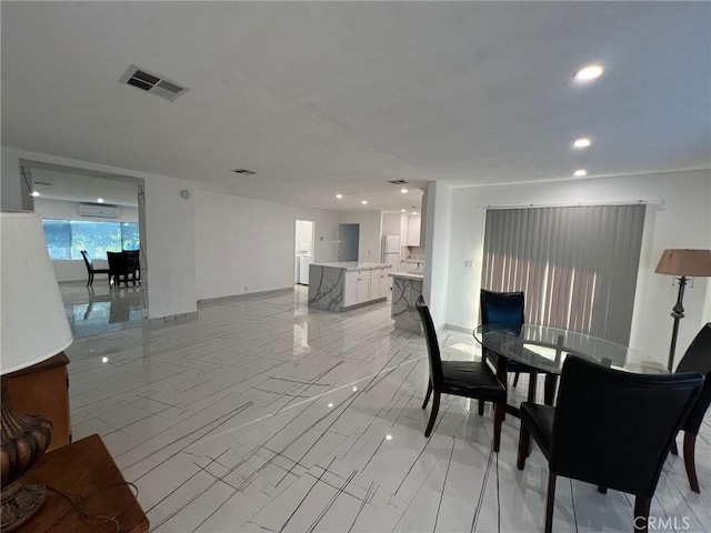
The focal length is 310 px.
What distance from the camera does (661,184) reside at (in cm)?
356

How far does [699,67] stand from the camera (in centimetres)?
156

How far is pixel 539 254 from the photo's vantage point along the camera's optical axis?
14.2 ft

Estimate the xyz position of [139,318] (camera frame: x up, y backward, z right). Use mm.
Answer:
(-864, -5160, -3615)

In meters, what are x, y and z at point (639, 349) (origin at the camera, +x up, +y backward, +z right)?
(-1.01, -3.77, 3.47)

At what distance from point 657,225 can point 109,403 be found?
591 cm

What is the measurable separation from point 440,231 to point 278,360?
303 cm

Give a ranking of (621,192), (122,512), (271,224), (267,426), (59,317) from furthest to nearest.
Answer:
(271,224), (621,192), (267,426), (122,512), (59,317)

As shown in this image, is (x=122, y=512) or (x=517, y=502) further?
(x=517, y=502)

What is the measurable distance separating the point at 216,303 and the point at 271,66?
19.0 feet

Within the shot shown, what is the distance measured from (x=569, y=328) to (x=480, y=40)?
4.01m

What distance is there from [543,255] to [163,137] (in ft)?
15.7

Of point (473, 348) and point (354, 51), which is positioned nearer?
point (354, 51)

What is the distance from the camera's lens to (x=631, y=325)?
3.77 m

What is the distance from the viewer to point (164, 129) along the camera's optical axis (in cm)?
273

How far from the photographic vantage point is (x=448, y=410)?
2734 millimetres

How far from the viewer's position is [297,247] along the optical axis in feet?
34.4

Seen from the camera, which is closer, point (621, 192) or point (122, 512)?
point (122, 512)

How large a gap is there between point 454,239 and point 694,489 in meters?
3.71

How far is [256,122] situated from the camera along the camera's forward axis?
8.20 feet

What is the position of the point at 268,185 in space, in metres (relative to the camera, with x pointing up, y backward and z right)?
(1.42, -5.45, -1.54)

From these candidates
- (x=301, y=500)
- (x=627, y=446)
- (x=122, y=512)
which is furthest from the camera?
(x=301, y=500)

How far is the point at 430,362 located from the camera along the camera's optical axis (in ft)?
7.91
